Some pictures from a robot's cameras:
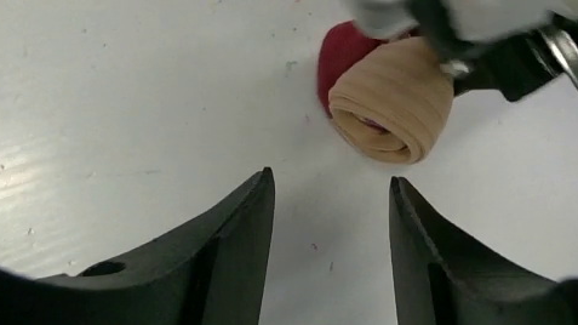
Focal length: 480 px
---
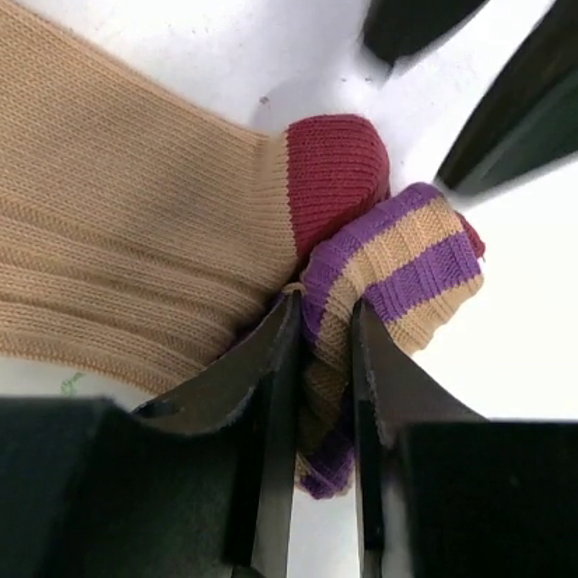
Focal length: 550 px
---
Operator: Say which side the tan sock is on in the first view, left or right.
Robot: right
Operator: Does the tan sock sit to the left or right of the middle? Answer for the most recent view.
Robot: left
